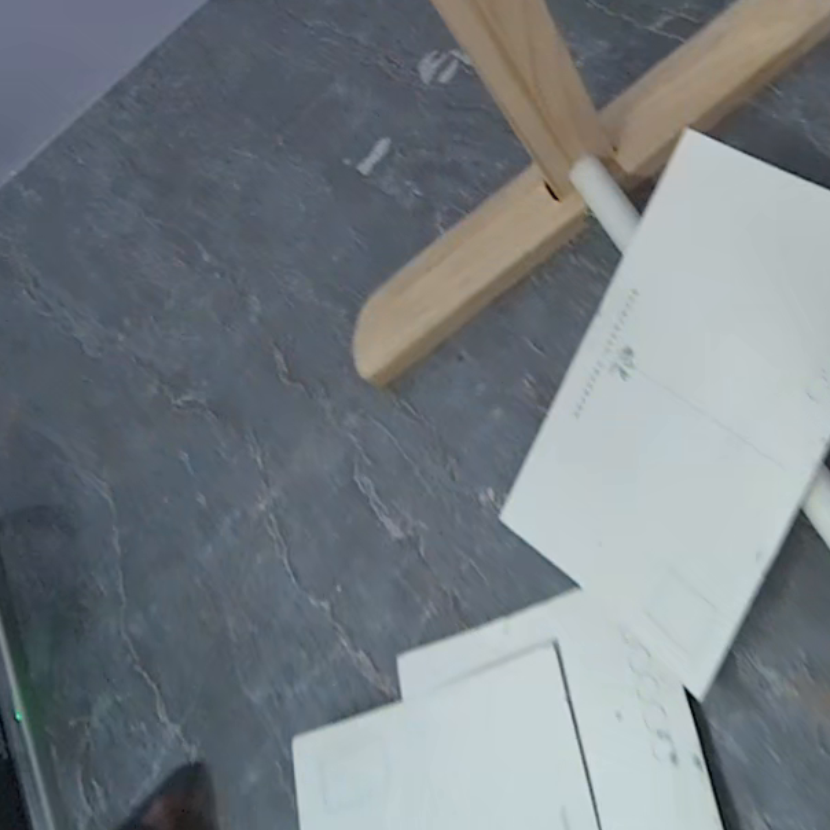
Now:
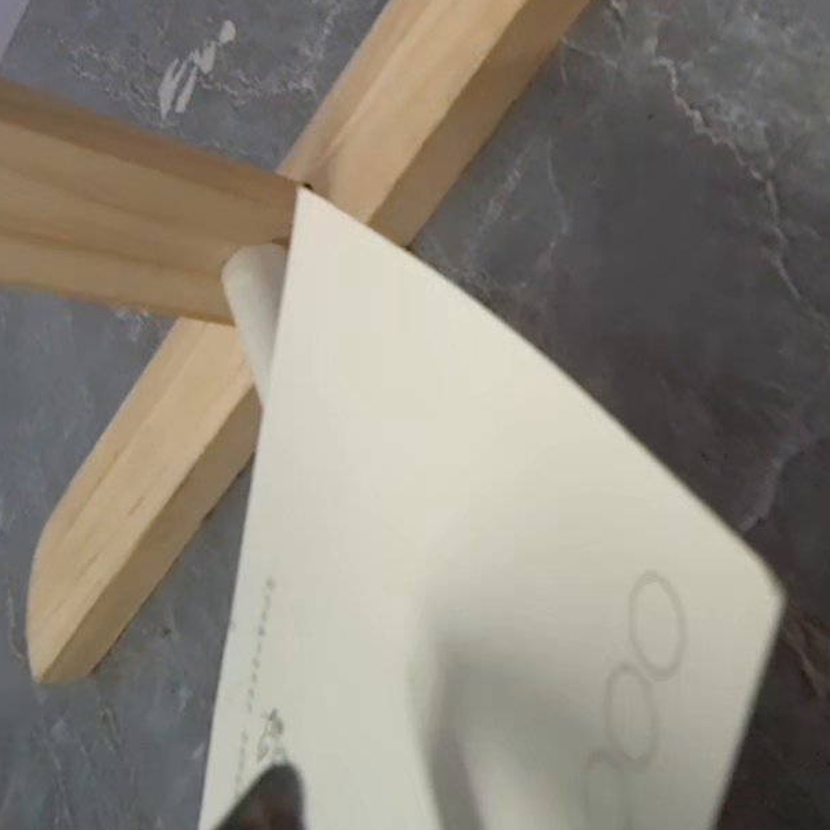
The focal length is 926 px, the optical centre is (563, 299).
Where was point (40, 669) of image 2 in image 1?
[369, 375]
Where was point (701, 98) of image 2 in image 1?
[822, 136]
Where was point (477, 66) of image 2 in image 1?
[717, 101]
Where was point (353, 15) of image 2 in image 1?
[606, 59]
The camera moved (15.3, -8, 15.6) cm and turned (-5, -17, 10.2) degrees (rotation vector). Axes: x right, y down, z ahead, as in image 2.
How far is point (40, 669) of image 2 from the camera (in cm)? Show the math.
Match in image 1: (369, 375)
Lens distortion: small, but non-square pixels can throw off triangulation
Depth: about 20.9 cm
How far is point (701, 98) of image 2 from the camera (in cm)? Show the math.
Match in image 1: (822, 136)
Lens distortion: small, but non-square pixels can throw off triangulation
Depth: about 13.4 cm
